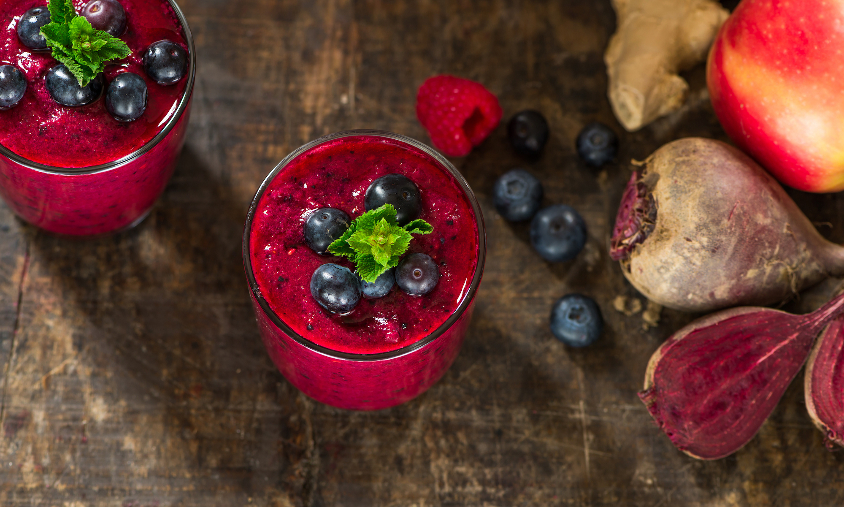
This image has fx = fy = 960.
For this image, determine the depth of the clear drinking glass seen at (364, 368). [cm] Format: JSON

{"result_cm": 28.6}

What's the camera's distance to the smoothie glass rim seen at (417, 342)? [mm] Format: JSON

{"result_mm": 279}

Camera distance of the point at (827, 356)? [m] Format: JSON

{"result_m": 0.336}

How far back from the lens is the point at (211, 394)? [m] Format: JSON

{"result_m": 0.348}

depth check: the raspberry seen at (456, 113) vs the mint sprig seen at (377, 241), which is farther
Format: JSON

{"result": "raspberry"}

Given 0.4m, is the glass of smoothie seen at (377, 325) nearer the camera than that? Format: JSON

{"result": true}

